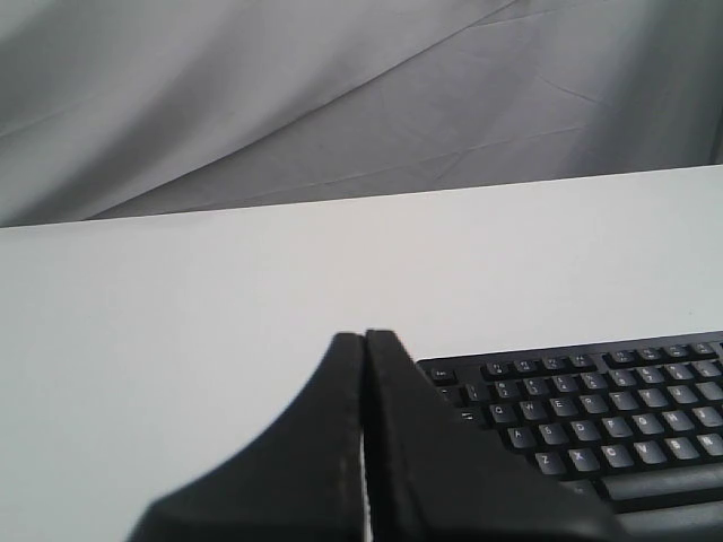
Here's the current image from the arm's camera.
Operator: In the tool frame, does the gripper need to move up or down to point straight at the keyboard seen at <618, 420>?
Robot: The gripper should go down.
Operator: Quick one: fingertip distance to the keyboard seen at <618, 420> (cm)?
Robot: 27.0 centimetres in a straight line.
